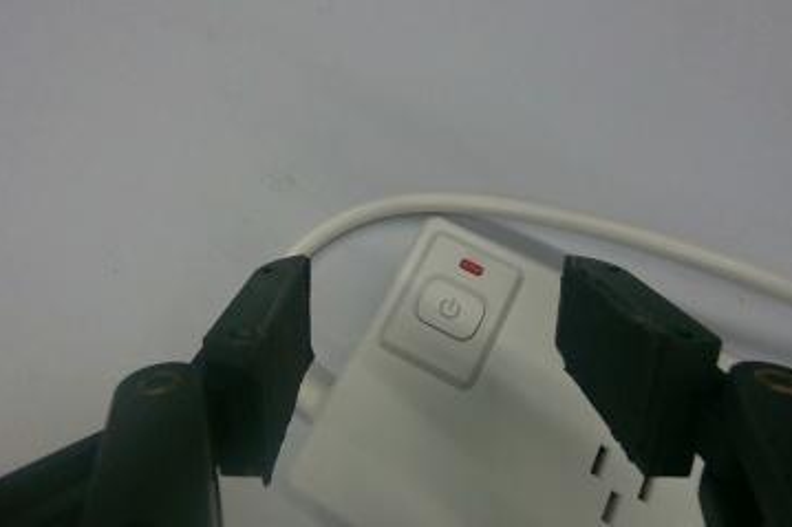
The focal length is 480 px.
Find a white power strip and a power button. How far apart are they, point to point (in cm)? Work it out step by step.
White power strip: pixel (459, 439), depth ≈ 12.4 cm
Power button: pixel (448, 309), depth ≈ 13.2 cm
Offset across the image ≈ 3.3 cm
Depth offset = 13.2 - 12.4 = 0.8 cm
Distance = √(offset across the image² + depth offset²) = √(3.3² + 0.8²) = 3.4 cm
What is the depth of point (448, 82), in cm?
18.7
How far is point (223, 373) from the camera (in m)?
0.07
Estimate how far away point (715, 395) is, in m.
0.07
